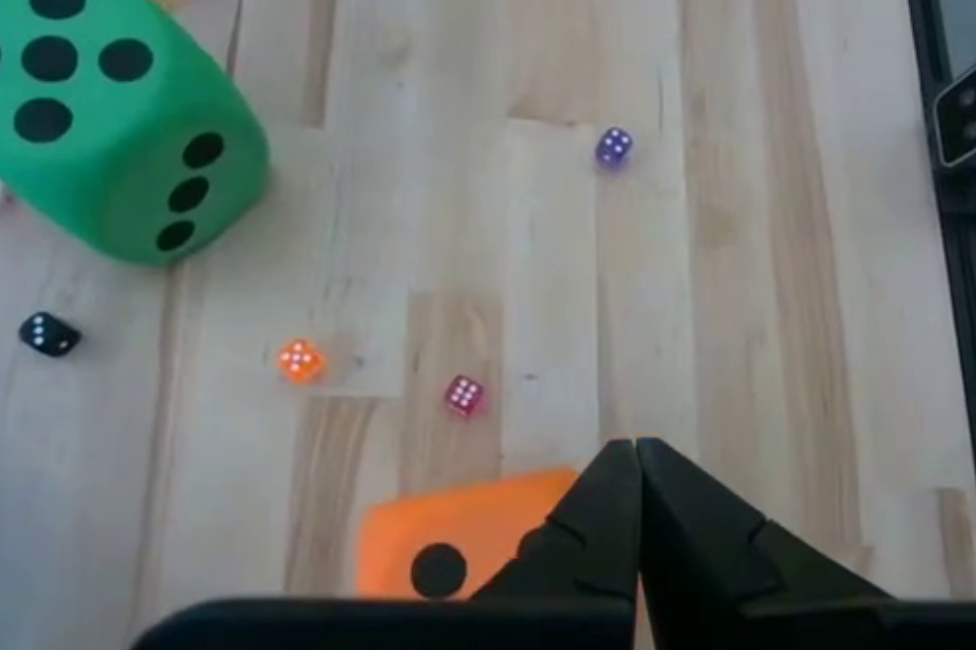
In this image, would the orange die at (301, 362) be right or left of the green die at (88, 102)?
right
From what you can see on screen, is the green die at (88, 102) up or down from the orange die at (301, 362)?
up
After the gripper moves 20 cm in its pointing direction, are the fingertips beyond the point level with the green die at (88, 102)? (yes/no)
yes
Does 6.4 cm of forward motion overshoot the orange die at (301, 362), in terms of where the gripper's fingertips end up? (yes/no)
no
